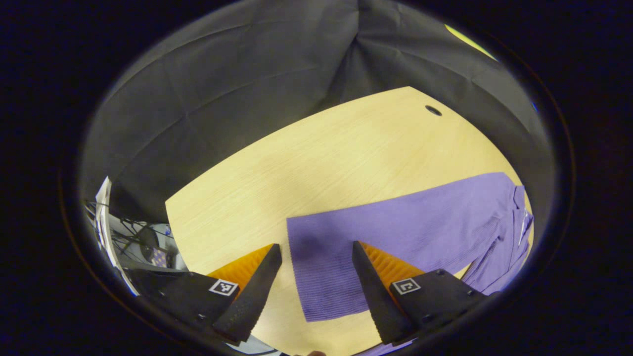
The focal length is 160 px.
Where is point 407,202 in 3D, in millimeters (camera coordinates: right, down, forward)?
(121, 31, 182)

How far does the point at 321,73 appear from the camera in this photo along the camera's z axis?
623 mm

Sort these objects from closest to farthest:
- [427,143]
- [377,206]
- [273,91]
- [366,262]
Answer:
[366,262]
[377,206]
[427,143]
[273,91]

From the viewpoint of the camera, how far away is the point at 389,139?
0.251m

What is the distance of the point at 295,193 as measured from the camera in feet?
0.624

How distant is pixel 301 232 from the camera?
160 millimetres

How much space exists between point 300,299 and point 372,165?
213 mm

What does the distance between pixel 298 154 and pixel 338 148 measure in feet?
0.197

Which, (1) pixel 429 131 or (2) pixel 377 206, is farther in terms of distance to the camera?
(1) pixel 429 131

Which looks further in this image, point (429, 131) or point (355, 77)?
point (355, 77)

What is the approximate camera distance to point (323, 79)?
66.1 cm

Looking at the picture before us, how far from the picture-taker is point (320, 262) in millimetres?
140

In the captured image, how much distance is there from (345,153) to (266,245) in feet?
0.579

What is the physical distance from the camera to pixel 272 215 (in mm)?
172

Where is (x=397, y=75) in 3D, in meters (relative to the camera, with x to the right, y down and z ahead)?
(0.374, -0.556, 0.495)

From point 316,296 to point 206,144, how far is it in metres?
0.838

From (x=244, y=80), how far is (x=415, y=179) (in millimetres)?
734

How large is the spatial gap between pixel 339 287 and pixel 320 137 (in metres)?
0.236

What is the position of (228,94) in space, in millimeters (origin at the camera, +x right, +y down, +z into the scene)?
(-384, -434, 514)

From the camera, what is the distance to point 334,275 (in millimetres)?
131

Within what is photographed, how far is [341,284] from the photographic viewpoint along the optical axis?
0.407 feet

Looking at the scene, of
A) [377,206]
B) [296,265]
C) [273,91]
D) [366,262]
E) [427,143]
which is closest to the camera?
[366,262]

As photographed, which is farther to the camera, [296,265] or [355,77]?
[355,77]
